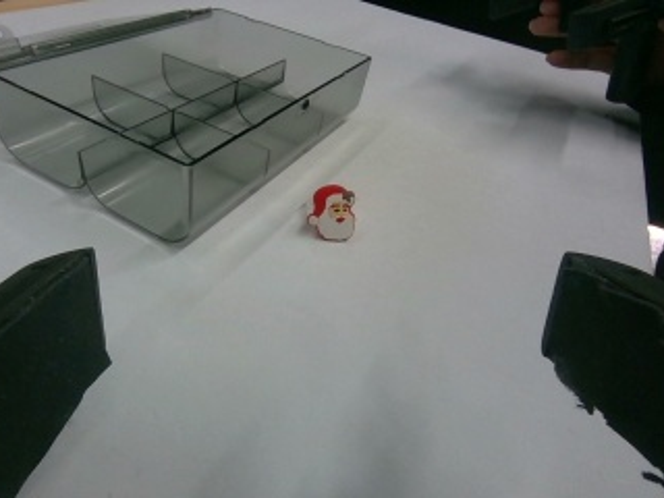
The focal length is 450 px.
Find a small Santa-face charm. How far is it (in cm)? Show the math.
Location: (330, 218)
Edge pixels: (330, 185), (330, 239)
Apparent size = 239 - 185 = 54 px
Physical size ≈ 2.6 cm
Depth = focal length * physical size / apparent size = 450 * 2.6 / 54 = 21.7 cm
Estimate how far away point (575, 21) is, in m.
0.28
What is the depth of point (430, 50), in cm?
47.5
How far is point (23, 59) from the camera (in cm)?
22.0
